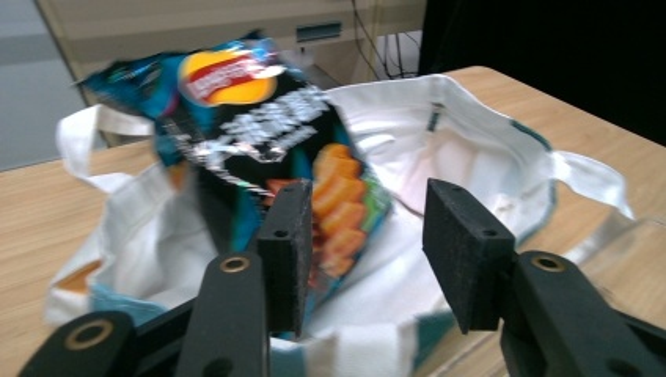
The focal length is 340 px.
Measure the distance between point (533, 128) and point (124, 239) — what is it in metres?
0.491

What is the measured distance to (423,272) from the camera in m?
0.265

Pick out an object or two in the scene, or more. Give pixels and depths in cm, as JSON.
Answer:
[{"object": "chips bag", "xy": [259, 148], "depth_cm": 19.4}]

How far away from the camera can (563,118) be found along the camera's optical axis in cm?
48.8

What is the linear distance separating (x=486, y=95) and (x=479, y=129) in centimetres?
29.9

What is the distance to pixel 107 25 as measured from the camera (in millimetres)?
1093

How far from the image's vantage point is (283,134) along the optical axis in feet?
0.667

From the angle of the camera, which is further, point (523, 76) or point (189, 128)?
point (523, 76)

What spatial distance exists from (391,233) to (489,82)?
411 millimetres

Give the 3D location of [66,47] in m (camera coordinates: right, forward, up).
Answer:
(-0.849, 1.076, 0.449)

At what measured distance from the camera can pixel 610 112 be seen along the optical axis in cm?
106.7

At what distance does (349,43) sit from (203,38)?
2.080 feet

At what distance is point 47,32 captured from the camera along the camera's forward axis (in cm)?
100.1

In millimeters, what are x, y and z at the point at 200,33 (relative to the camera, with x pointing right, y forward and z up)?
(-487, 1238, 566)

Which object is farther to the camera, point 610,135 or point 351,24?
point 351,24

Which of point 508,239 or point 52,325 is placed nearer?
point 508,239

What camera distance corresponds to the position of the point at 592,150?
42.8cm

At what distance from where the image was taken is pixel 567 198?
35.7 cm
